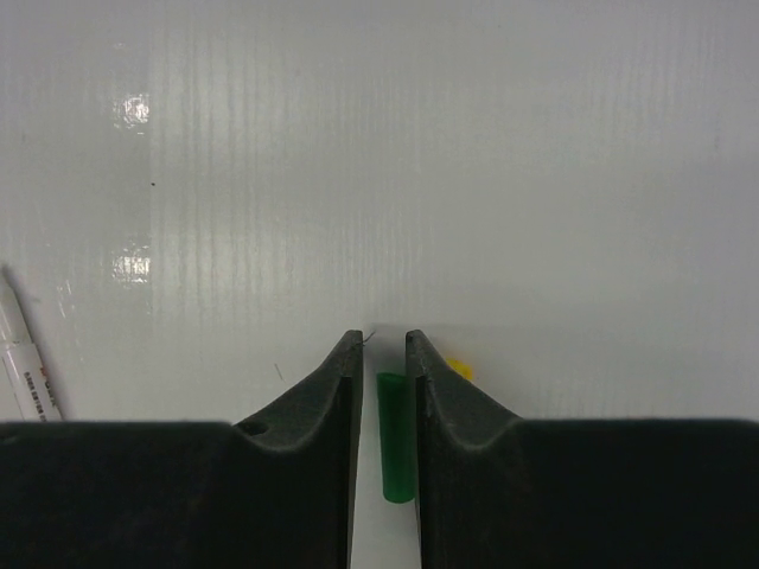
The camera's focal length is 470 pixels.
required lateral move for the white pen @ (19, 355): Left.
